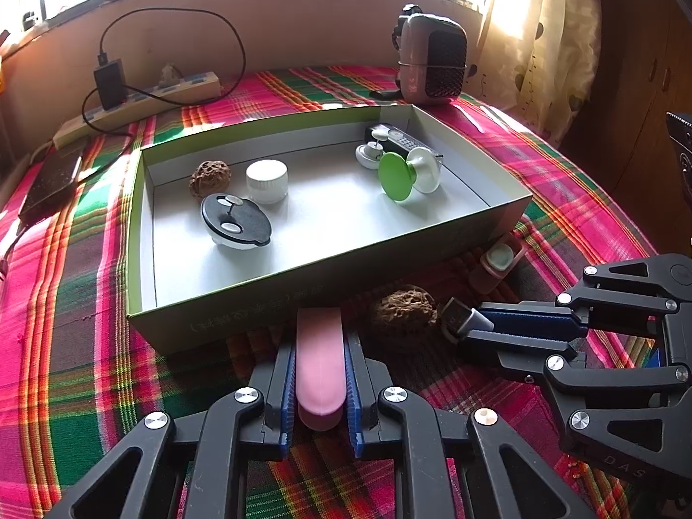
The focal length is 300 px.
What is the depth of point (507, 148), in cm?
28.9
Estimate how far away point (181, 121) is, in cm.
28.7
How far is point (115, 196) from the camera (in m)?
0.198
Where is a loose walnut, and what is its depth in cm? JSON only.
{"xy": [403, 310], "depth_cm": 11.4}
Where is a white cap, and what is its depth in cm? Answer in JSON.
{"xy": [266, 180], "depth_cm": 17.5}
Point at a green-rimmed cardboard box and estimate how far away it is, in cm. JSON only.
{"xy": [232, 315], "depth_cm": 11.4}
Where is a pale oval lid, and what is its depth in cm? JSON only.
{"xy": [499, 259], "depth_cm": 13.8}
